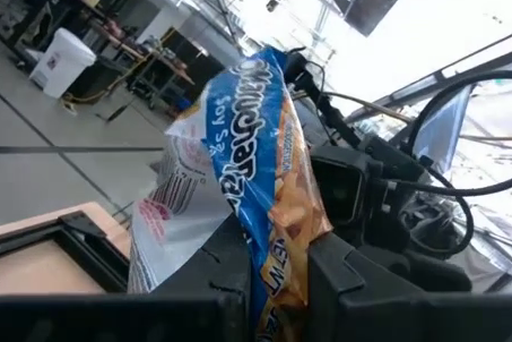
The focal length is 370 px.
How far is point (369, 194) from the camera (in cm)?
28.8
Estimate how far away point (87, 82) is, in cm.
427.6
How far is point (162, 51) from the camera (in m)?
5.520
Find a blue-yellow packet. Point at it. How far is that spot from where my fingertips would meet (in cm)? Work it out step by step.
Where the fingertips would meet: pixel (266, 218), depth ≈ 11.0 cm
Blue-yellow packet: pixel (253, 139), depth ≈ 8.9 cm
Ahead = object depth - fingertip depth = 8.9 - 11.0 = -2.1 cm
Right of the fingertips ≈ -0.5 cm
Down from the fingertips ≈ -2.2 cm
Distance = sqrt(ahead^2 + right^2 + down^2) = sqrt((-2.1)^2 + (-0.5)^2 + (-2.2)^2) = 3.1 cm
